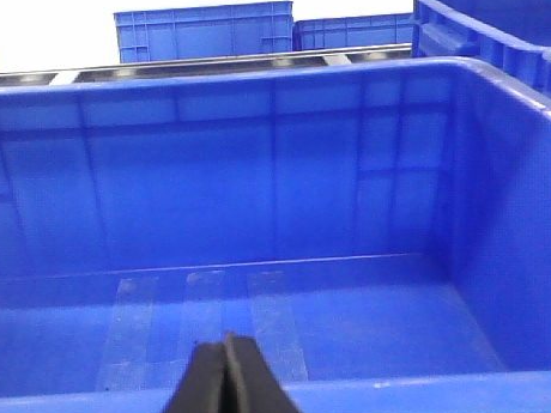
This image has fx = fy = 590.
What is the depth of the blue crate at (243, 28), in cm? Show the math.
True span ~ 43.1 cm
Edges: (117, 38), (291, 26)
Span in pixels = sqrt((291 - 117)**2 + (38 - 26)**2) = 174 px
Depth = focal length * true span / span in pixels = 590 * 43.1 / 174 = 146.1 cm
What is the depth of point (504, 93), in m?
0.358
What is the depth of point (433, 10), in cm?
62.1
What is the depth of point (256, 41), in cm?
146.9
